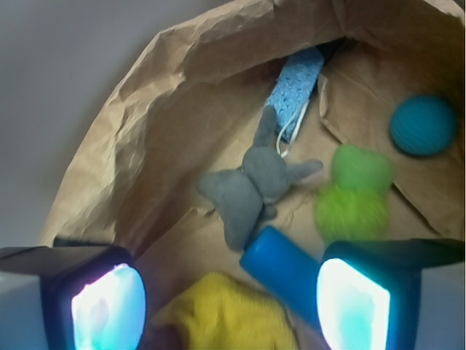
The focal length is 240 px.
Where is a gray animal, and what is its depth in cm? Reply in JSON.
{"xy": [243, 193], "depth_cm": 15.2}
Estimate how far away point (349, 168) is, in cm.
14.7
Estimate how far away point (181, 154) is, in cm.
18.5
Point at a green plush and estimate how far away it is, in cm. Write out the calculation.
Location: (358, 169)
Endpoints: (332, 165), (393, 172)
Apparent size = sqrt((393 - 332)^2 + (172 - 165)^2) = 61 px
True size: about 3.6 cm
Distance = focal length * true size / apparent size = 240 * 3.6 / 61 = 14.2 cm
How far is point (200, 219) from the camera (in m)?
0.181
